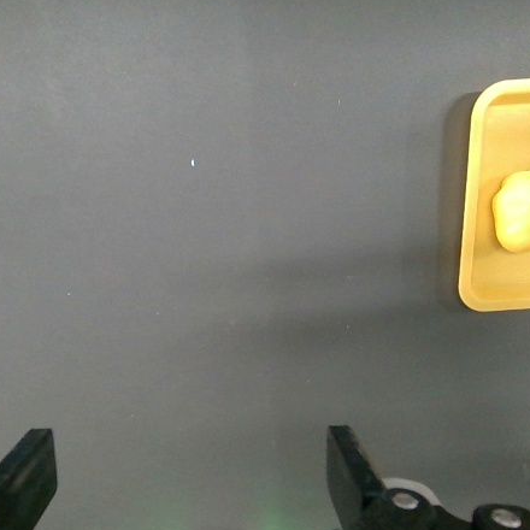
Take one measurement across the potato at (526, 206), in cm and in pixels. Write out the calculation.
Physical span ≈ 8.9 cm
Edges: (526, 171), (526, 251)
Span in the image = 251 − 171 = 80 px
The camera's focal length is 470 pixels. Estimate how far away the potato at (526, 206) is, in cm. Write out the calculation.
Distance from the camera = focal length × physical span ÷ span in the image = 470 × 8.9 ÷ 80 = 52.3 cm
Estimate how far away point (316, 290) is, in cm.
58.2
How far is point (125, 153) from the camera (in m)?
0.531
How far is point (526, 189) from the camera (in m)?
0.511
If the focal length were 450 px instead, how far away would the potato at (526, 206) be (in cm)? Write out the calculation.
Distance from the camera = focal length × physical span ÷ span in the image = 450 × 8.9 ÷ 80 = 50.1 cm
